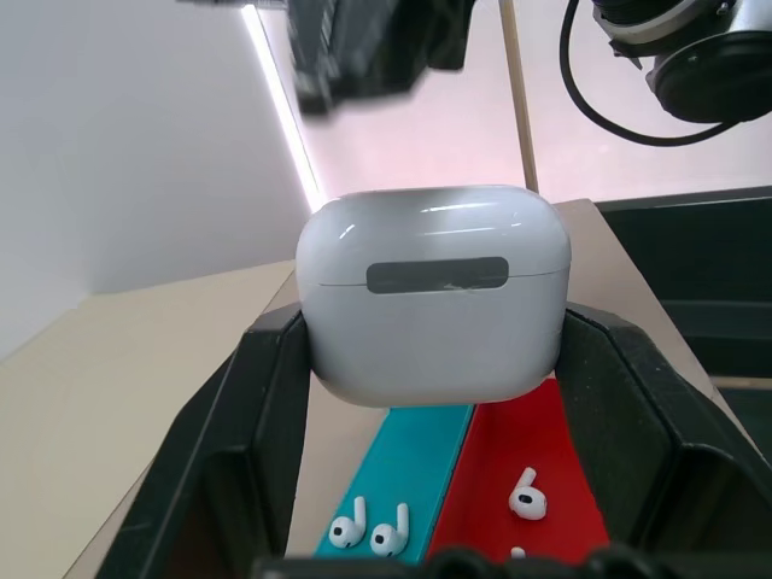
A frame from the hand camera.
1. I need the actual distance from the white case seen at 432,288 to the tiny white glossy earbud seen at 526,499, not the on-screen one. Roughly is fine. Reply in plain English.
About 7 inches, straight-line.
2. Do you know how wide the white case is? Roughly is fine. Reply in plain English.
Somewhere near 2 inches.
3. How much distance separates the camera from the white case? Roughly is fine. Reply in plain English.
Looks like 3 inches.
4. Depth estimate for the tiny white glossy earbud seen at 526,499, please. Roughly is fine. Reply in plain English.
I'd estimate 9 inches.
